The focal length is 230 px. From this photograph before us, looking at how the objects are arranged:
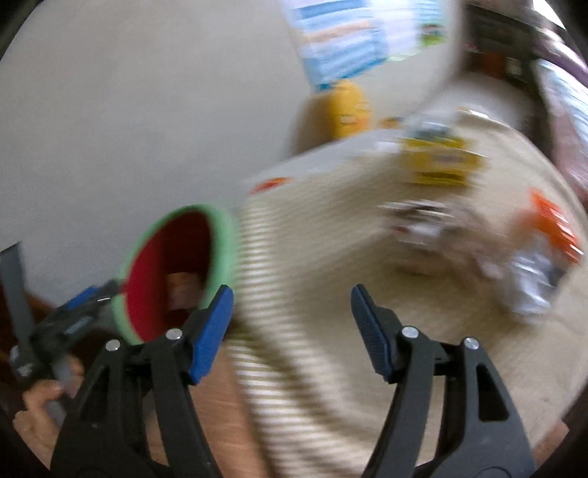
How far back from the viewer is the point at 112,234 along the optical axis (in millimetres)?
433

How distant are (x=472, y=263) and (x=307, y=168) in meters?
0.263

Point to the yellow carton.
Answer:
(439, 162)

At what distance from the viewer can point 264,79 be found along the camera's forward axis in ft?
1.564

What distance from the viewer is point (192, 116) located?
0.428m

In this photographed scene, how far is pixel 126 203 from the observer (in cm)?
42.7

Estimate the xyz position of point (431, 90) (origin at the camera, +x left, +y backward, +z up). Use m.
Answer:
(-0.837, -0.977, 0.843)

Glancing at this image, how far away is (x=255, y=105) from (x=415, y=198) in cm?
45.2

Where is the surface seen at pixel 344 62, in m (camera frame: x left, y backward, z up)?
(-0.166, -0.571, 0.546)

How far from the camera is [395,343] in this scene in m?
0.069

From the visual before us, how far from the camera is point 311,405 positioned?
16.4 centimetres

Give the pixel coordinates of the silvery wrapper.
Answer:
(529, 283)

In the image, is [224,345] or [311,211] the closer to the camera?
[224,345]

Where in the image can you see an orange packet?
[555,228]

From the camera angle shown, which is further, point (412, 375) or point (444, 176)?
point (444, 176)

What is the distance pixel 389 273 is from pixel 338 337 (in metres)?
0.083

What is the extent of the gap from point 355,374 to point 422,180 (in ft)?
0.778

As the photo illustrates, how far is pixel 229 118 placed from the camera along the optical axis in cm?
48.8

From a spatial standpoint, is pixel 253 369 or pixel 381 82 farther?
pixel 381 82

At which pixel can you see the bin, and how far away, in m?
(221,235), 0.266 m

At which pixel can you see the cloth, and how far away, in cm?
(331, 257), 24.8 cm

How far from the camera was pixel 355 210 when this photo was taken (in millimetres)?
271
